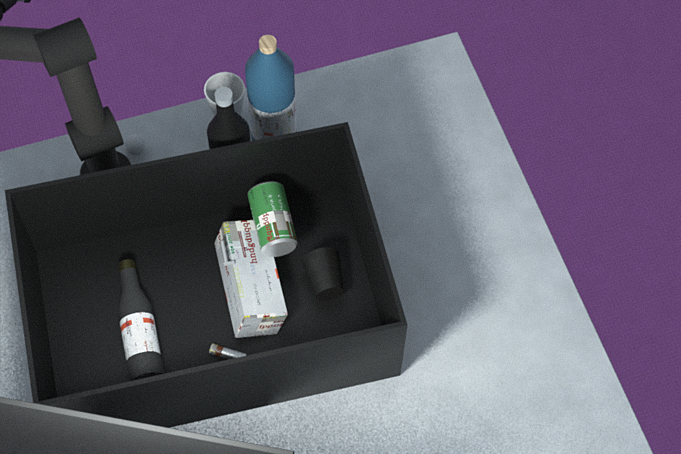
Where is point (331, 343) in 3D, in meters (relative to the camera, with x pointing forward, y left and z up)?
(1.982, 0.014, -0.187)

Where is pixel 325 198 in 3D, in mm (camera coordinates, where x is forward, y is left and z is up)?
(2349, 28, 53)

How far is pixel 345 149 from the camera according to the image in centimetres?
221.9

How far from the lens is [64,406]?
1943 millimetres

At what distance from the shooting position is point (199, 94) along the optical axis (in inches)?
137.75

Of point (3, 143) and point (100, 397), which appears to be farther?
point (3, 143)

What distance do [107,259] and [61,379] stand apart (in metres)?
0.243

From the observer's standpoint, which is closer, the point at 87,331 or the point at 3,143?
the point at 87,331

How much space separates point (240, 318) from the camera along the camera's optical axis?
2.150 meters

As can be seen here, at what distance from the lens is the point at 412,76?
2.490m

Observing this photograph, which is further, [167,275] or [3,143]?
[3,143]

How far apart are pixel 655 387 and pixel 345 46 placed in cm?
130.0

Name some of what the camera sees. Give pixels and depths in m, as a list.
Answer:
- box [250,281]: 2.167 m

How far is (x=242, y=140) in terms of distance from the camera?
218.4 centimetres

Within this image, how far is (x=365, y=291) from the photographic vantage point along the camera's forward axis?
2.258m

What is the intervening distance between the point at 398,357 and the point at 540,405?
0.272 metres

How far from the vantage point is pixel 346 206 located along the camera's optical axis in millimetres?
2342

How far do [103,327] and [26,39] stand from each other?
52.7cm
